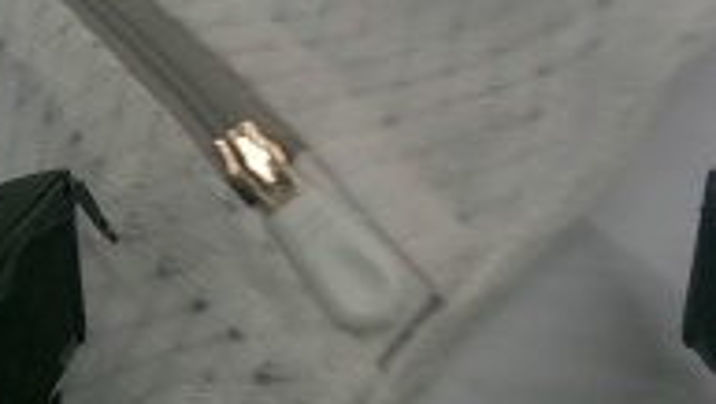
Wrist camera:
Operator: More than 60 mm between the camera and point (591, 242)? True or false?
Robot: true
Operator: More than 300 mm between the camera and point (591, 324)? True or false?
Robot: false
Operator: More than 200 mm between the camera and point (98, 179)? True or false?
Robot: false
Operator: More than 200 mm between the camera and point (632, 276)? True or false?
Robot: false
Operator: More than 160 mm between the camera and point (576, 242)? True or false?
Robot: false
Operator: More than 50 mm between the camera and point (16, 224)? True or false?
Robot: true
